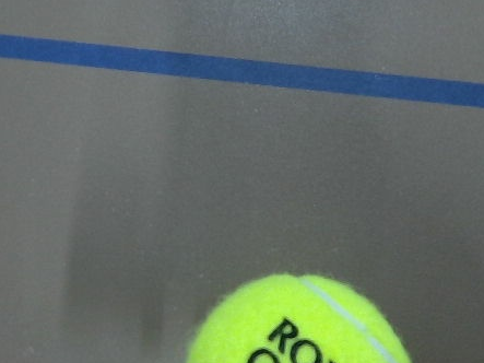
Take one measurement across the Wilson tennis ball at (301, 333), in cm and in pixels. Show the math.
True size ≈ 5.9 cm
Opposite edges: (197, 333), (394, 333)
Size in pixels = 394 − 197 = 197 px
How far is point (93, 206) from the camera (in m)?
0.202
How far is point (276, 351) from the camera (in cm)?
13.3
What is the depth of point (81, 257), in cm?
19.8
